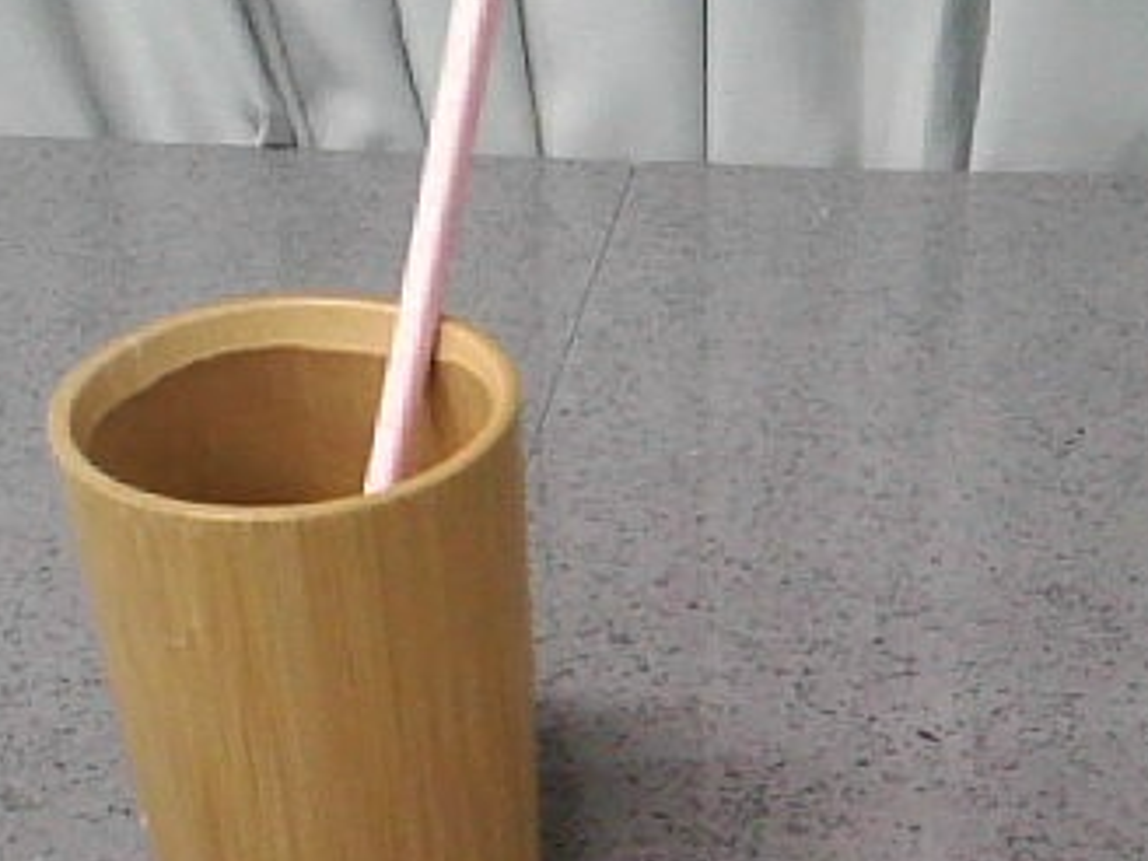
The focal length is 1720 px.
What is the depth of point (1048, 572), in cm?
48.1
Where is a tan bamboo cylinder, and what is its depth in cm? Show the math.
Pixel: (316, 649)
Edge pixels: (110, 684), (529, 665)
Size in pixels = sqrt((529 - 110)**2 + (684 - 665)**2) = 419 px
True size ~ 7.5 cm
Distance from the camera = focal length * true size / size in pixels = 1720 * 7.5 / 419 = 30.8 cm
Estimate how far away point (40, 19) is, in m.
0.736
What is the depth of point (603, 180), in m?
0.711
